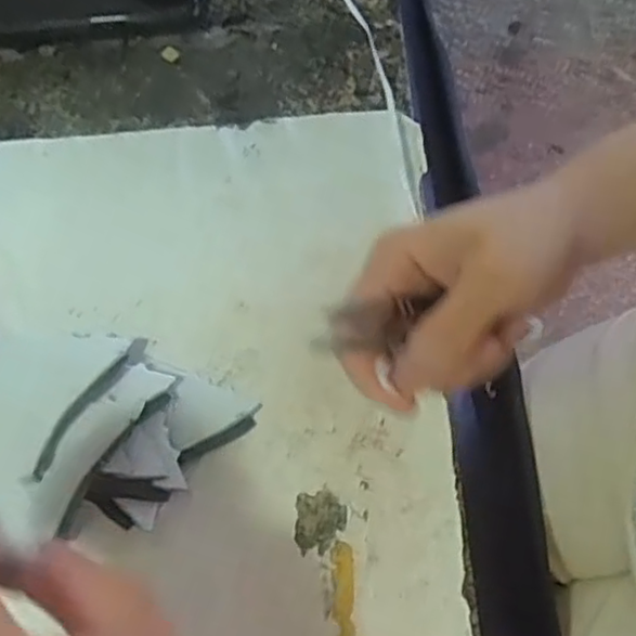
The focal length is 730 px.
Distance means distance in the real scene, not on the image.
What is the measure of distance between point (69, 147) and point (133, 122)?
38 mm

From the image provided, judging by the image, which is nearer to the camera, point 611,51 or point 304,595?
point 304,595

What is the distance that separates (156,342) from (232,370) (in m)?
0.043

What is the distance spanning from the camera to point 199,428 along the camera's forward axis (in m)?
0.379

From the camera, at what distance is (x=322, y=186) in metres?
0.410

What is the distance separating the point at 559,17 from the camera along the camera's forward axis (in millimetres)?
1354

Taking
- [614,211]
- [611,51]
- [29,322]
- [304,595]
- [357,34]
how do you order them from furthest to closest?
1. [611,51]
2. [357,34]
3. [29,322]
4. [304,595]
5. [614,211]

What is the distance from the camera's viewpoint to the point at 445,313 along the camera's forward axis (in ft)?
0.881

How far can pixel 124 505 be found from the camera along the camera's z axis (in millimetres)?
368

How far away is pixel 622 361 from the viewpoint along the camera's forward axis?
1.646 ft

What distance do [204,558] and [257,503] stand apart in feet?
0.115

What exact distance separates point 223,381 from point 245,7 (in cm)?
23.2

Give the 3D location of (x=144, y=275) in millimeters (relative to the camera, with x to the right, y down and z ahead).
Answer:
(-93, -24, 408)

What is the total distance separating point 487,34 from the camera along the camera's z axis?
4.391ft

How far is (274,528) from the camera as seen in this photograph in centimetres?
36.5

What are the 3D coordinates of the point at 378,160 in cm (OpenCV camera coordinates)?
(3.5, -9.0, 41.0)

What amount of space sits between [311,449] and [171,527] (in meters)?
0.076

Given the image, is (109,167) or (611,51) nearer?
(109,167)

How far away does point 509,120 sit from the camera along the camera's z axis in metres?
1.250

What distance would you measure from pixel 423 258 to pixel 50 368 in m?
0.212

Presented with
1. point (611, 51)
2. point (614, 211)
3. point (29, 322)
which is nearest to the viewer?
point (614, 211)

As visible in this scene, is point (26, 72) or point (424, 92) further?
point (424, 92)

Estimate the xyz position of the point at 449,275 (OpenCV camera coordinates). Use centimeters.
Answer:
(5.2, -1.7, 28.0)
